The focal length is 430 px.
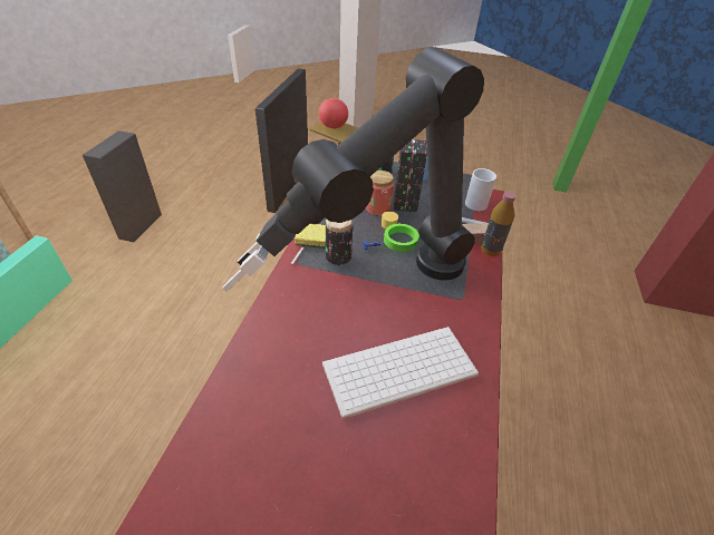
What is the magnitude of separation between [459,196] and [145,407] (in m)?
1.42

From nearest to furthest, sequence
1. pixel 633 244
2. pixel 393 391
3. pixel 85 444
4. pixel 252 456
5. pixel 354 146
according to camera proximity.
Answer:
pixel 354 146 < pixel 252 456 < pixel 393 391 < pixel 85 444 < pixel 633 244

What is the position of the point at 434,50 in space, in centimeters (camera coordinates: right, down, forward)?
(13.9, -38.8, 77.2)

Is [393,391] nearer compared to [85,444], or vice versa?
[393,391]

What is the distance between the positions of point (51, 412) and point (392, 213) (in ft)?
4.81

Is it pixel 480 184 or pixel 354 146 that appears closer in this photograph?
pixel 354 146

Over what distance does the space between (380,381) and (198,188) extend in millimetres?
2248

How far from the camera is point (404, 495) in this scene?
731 mm

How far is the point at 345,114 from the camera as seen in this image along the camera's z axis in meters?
1.15

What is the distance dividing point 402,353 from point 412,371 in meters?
0.05

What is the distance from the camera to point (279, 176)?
8.246ft

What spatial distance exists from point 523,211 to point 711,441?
1501 millimetres

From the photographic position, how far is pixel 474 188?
1.31 meters

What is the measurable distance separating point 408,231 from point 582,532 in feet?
3.73

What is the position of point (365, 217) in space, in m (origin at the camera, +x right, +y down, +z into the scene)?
(0.025, -0.149, 1.296)

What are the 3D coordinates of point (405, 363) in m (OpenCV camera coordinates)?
(0.102, 0.202, 0.904)

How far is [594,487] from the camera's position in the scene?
150.1 cm

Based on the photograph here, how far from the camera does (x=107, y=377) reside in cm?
172.7

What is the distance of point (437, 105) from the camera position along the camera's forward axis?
0.74 m

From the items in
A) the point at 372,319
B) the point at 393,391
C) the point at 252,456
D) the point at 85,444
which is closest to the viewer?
the point at 252,456

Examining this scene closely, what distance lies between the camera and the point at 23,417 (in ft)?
5.22

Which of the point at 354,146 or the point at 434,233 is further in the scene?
the point at 434,233

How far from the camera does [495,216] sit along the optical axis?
111.7 cm
